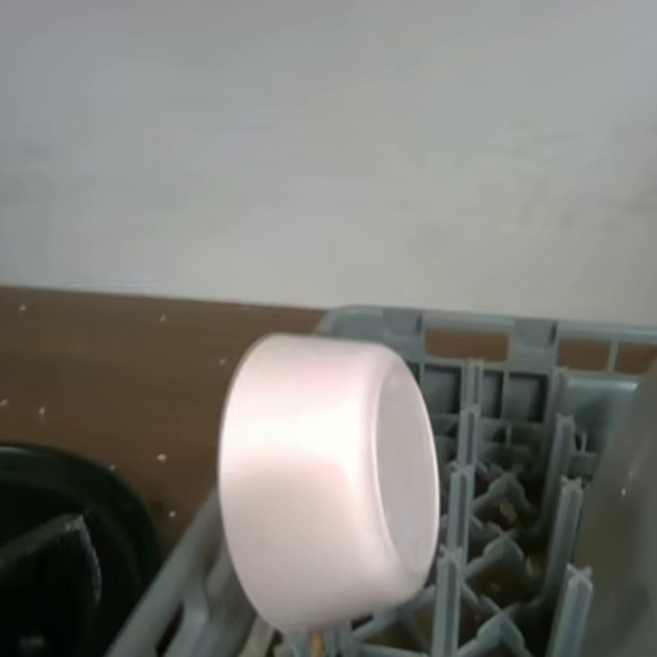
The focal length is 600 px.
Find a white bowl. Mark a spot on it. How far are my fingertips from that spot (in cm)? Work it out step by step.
Where the fingertips would meet: at (375, 550), depth ≈ 9.5 cm
White bowl: at (327, 453), depth ≈ 17.9 cm
Forward = object depth - fingertip depth = 17.9 - 9.5 = 8.4 cm
Right of the fingertips ≈ -1.4 cm
Down from the fingertips ≈ 0.2 cm
Straight-line distance = √(forward² + right² + down²) = √(8.4² + (-1.4)² + 0.2²) = 8.5 cm
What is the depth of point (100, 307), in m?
0.704
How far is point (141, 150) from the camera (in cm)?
65.3
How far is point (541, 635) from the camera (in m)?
0.300
